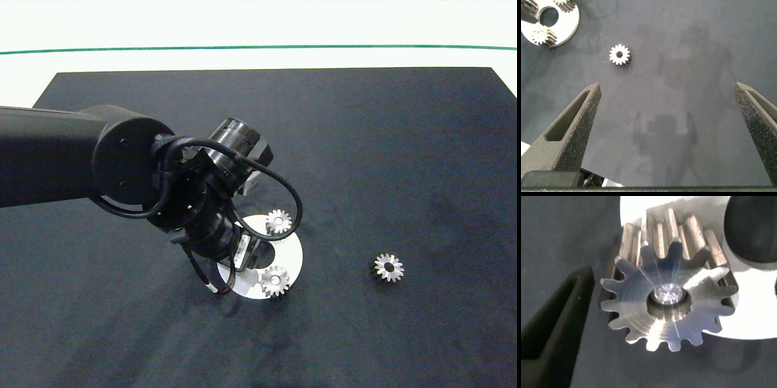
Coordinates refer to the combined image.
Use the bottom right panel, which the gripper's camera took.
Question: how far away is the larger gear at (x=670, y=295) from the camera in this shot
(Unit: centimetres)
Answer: 11.1 cm

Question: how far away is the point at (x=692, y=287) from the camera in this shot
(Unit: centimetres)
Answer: 10.3 cm

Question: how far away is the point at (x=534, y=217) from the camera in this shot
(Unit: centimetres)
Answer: 13.3 cm

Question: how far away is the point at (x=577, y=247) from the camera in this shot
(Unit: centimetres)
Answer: 14.1 cm

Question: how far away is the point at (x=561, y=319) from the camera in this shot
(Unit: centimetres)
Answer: 9.2 cm

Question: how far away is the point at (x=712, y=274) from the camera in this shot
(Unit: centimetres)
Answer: 10.0 cm

